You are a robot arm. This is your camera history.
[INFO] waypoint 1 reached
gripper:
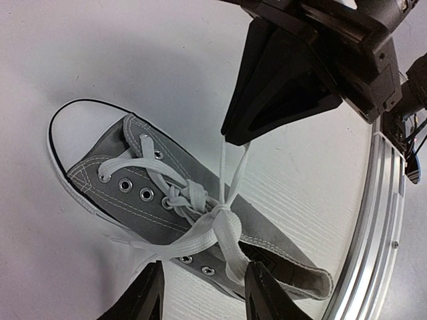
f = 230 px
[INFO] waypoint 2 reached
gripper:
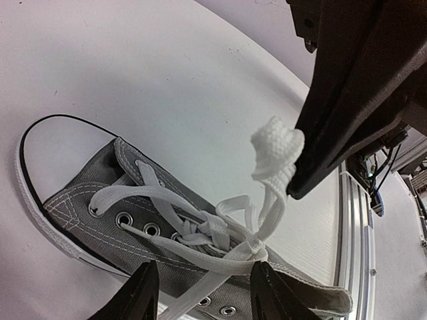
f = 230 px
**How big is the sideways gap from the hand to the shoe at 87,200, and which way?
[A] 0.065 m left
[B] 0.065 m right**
A

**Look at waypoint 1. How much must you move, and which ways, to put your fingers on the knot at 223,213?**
0.008 m right; 0.009 m up; 0.030 m forward

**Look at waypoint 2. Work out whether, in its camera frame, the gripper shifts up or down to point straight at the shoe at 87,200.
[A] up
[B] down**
A

